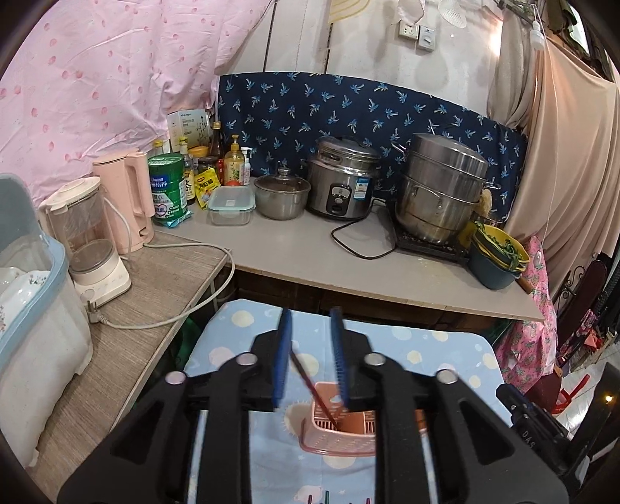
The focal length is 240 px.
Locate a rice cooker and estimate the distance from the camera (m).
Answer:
(342, 178), 0.730 m

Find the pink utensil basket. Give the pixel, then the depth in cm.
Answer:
(341, 434), 19.1 cm

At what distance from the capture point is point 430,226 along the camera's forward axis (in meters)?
0.67

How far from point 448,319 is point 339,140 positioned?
0.75m

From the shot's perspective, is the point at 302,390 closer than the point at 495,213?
Yes

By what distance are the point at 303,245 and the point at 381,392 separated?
0.62m

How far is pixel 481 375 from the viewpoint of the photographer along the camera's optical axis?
1.269ft

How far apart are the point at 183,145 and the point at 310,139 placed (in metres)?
0.53

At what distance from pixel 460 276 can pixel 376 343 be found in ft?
1.35

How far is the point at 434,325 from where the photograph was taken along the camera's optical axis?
74.9cm

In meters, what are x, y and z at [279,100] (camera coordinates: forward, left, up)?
(0.867, 0.135, 0.646)

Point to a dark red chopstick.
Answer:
(314, 391)

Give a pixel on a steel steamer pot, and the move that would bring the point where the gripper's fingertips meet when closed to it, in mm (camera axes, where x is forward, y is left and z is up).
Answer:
[442, 189], offset (474, -383, 214)

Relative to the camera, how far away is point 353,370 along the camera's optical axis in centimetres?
7.5

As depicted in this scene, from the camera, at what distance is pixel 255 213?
80.1cm

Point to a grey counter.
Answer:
[310,252]

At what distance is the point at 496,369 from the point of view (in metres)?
0.40

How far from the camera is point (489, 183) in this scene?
819 mm

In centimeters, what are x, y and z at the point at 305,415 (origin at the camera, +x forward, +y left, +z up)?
(32.1, 0.8, -26.7)

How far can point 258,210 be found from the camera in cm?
82.1

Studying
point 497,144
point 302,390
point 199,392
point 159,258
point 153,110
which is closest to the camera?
point 199,392

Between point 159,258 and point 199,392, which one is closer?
point 199,392
